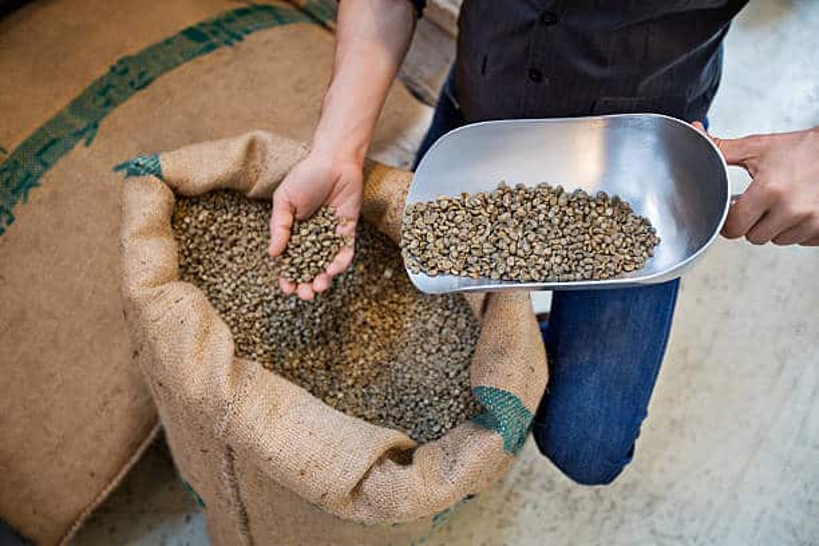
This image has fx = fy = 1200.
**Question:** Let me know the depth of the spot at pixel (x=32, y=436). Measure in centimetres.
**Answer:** about 104.8 cm

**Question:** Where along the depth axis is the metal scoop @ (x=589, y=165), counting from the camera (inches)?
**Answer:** about 38.2 in

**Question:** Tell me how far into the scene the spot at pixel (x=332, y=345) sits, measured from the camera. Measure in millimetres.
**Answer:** about 1029 mm

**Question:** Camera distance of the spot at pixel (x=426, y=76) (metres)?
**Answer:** about 1.278 m

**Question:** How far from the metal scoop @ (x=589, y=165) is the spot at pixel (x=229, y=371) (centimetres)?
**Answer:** about 33.0 cm

